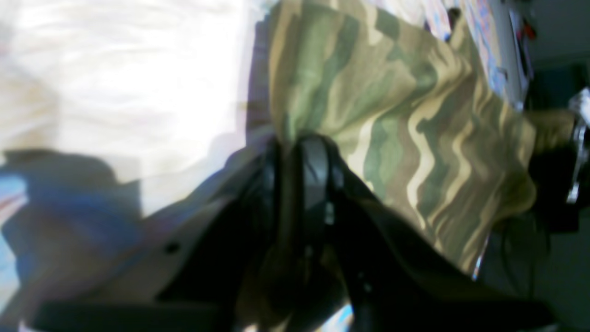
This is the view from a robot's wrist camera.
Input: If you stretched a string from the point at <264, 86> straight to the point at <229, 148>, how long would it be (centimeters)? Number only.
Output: 3.2
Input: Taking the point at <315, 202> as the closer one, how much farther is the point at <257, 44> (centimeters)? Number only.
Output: 2.7
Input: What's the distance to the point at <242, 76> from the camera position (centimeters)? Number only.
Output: 11.6
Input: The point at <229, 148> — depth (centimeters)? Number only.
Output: 11.2
